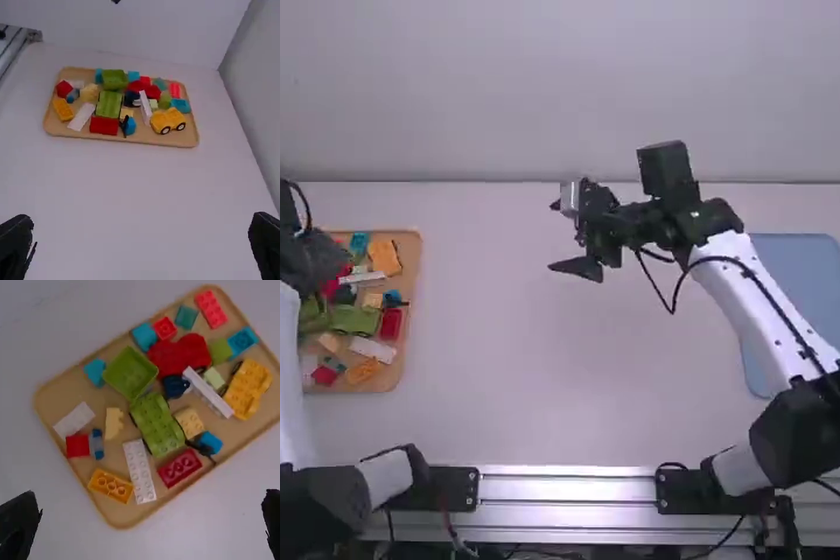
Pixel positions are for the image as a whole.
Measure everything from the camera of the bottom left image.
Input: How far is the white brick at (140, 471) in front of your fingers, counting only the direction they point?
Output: about 22 centimetres
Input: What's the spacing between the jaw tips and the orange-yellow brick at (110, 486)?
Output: about 27 centimetres
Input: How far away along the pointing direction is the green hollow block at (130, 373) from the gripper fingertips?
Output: about 28 centimetres
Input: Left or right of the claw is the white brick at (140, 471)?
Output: left
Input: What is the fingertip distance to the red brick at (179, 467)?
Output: about 27 centimetres
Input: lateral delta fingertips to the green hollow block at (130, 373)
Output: 3 centimetres to the left
